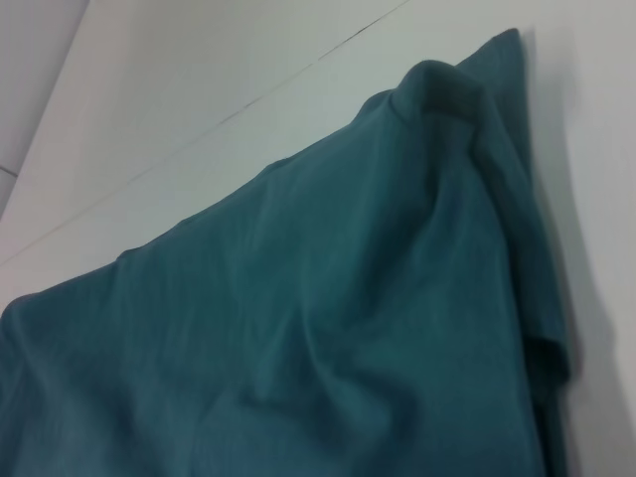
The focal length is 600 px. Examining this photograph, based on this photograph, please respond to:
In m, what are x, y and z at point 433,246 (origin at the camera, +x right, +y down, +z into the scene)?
(0.050, 0.003, 0.271)

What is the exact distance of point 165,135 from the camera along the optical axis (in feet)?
1.893

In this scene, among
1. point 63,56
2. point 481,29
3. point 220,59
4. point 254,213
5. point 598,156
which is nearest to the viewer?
point 598,156

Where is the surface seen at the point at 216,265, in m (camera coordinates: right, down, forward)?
(-0.071, 0.016, 0.397)

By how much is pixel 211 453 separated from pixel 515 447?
6.67 inches

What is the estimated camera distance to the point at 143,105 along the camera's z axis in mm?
662

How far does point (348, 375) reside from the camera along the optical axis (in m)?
0.272

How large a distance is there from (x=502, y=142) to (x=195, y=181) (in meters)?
0.287

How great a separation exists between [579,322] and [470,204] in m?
0.071

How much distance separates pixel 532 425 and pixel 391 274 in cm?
9.6

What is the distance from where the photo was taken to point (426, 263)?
271 mm

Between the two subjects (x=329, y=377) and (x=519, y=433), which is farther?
(x=329, y=377)

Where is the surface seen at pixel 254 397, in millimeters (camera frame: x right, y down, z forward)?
(-35, 81, 311)

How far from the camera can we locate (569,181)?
9.62 inches

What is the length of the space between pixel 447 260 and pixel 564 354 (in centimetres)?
6.6

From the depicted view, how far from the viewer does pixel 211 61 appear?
22.71 inches

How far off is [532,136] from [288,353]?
156 millimetres

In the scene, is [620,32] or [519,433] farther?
[620,32]

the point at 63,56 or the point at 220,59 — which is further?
the point at 63,56

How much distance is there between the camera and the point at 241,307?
359 millimetres

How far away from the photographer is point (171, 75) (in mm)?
639

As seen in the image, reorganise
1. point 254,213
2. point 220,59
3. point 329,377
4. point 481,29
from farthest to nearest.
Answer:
point 220,59, point 254,213, point 481,29, point 329,377

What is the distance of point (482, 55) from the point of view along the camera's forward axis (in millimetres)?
308
